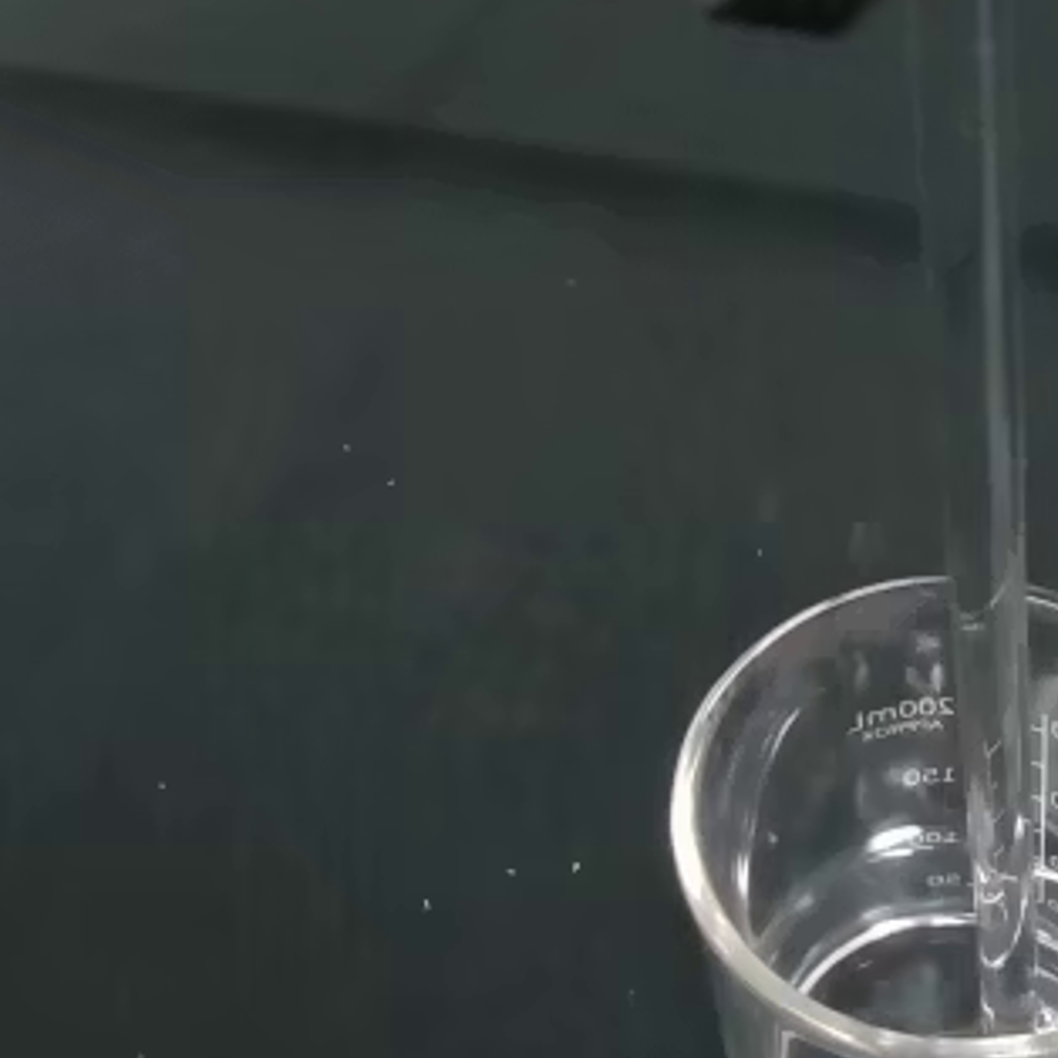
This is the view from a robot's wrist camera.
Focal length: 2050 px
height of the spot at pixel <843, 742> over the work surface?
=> 0.071 meters
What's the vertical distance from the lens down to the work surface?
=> 0.307 meters
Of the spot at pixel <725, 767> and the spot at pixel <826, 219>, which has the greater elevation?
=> the spot at pixel <725, 767>
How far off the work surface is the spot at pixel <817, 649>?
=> 0.091 meters
